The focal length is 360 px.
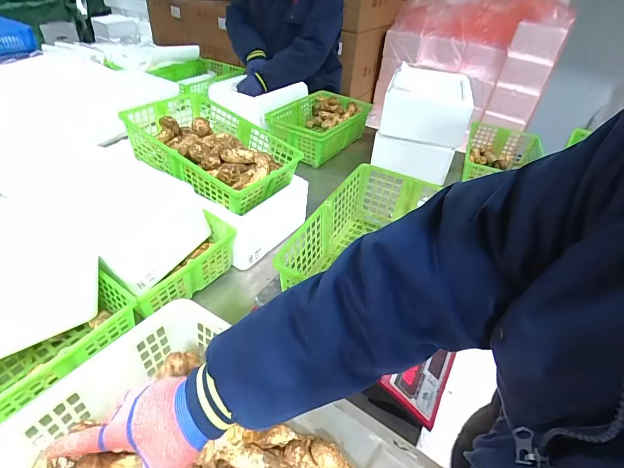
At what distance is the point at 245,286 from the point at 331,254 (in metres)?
0.20

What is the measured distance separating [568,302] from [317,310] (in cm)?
18.5

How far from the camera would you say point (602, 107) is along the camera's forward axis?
2.12 metres

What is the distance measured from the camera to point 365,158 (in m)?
1.17

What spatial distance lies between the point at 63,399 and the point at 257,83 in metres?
1.17

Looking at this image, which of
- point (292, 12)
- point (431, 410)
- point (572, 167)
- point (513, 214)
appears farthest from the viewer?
point (292, 12)

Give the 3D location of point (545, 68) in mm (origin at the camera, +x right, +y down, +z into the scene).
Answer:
(1123, -796, 1719)

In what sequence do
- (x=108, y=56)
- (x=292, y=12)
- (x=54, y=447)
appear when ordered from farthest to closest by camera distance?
(x=108, y=56) → (x=292, y=12) → (x=54, y=447)

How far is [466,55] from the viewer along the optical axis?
187.3 centimetres

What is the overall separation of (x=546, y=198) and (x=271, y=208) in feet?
2.35

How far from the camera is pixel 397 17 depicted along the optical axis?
6.453 feet

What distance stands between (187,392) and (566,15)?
211.4 centimetres

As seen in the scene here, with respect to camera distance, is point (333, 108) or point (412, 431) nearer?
point (412, 431)

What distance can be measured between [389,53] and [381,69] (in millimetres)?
89

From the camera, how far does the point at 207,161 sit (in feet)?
2.42

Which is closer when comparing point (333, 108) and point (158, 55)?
point (333, 108)

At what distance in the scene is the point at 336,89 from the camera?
1.61 meters

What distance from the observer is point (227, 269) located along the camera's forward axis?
70.8 centimetres

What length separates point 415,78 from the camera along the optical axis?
1.00 meters

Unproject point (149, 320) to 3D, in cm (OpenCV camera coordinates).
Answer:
(-19.8, 10.5, 43.7)

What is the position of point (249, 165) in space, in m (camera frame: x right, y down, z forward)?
(-0.133, -0.146, 0.760)

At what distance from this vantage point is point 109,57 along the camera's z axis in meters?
1.40

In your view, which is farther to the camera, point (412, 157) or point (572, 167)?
point (412, 157)
